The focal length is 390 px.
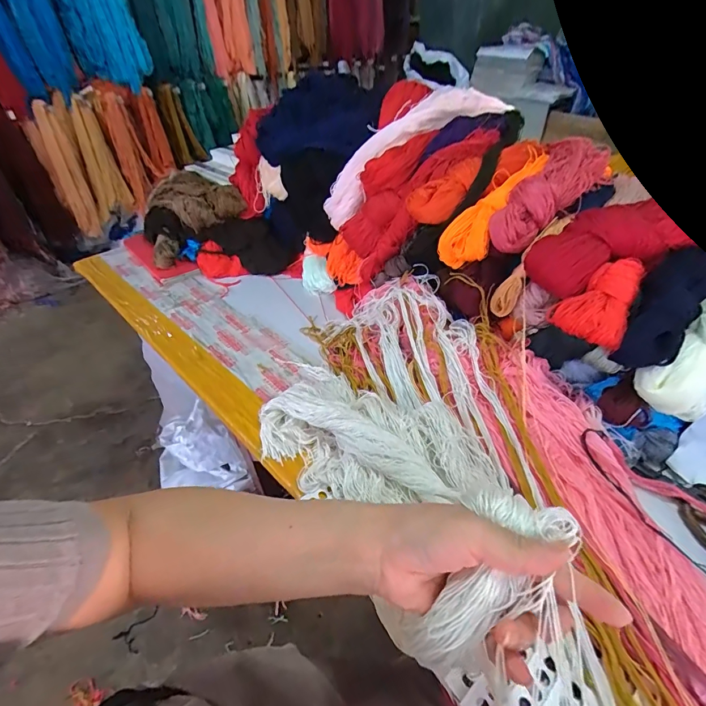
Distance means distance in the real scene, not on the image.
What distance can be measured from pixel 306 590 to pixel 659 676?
276mm

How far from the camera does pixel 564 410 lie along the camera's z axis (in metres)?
0.515

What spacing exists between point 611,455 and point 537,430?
83mm

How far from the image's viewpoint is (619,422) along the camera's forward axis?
0.481 m

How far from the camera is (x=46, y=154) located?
6.907 ft

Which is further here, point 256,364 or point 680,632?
point 256,364

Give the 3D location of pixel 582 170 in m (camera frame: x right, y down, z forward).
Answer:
(0.334, -0.266, 0.572)

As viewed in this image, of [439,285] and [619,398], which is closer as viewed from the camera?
[619,398]

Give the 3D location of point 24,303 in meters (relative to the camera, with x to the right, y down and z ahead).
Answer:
(-1.672, -0.250, 2.000)

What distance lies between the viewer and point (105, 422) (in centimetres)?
141.0

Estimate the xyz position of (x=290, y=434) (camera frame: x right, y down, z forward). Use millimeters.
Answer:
(-85, 113, 541)

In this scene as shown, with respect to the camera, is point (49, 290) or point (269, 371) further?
point (49, 290)

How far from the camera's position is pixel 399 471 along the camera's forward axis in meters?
0.436

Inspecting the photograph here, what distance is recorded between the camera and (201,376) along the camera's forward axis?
0.684 meters

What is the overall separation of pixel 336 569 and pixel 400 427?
24.9 cm

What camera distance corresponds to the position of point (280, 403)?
57.0 cm

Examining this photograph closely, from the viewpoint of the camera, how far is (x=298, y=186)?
0.854m

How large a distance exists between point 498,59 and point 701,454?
2.429m

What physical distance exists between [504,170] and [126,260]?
0.923m

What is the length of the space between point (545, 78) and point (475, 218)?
2.223 m

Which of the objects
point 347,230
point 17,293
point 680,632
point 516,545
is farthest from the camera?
point 17,293

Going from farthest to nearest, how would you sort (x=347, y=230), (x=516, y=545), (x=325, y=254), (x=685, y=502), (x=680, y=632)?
(x=325, y=254) → (x=347, y=230) → (x=685, y=502) → (x=680, y=632) → (x=516, y=545)

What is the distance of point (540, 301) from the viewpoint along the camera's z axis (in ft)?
1.867
